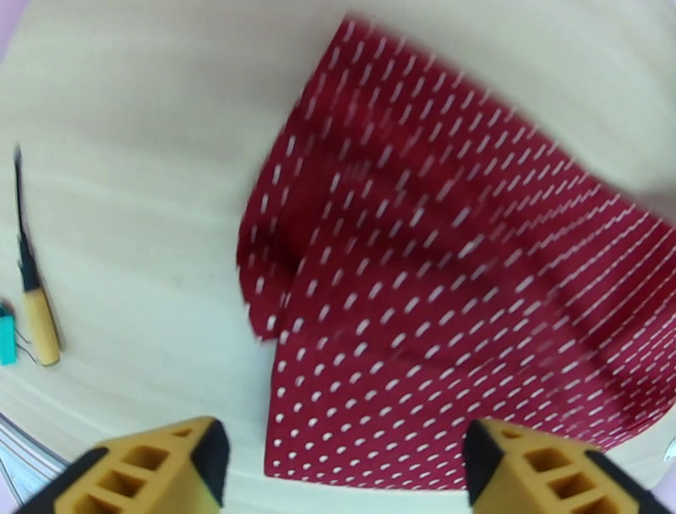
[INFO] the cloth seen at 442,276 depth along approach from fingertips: 3.4 inches.
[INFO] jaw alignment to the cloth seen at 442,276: 1.8 inches right, then 0.1 inches up.
